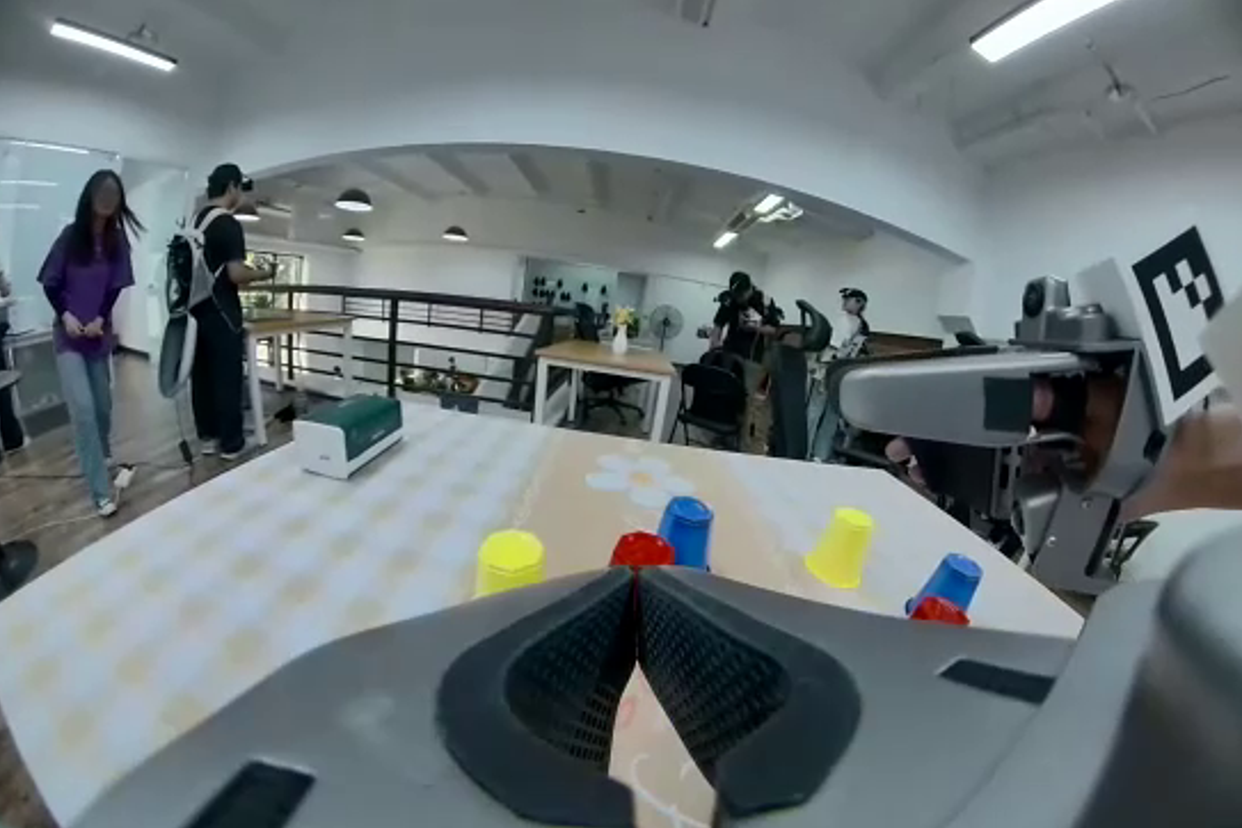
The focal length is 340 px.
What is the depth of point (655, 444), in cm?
70.9
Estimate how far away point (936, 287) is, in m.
2.622
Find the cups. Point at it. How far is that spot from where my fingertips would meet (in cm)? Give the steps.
Where the fingertips would meet: at (652, 559), depth: about 11.0 cm
Cups: at (643, 550), depth: about 26.0 cm
Forward = object depth - fingertip depth = 26.0 - 11.0 = 15.0 cm
Right of the fingertips: about 0.4 cm
Down from the fingertips: about 6.5 cm
Distance = sqrt(forward^2 + right^2 + down^2) = sqrt(15.0^2 + 0.4^2 + 6.5^2) = 16.4 cm
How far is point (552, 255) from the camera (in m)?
4.339
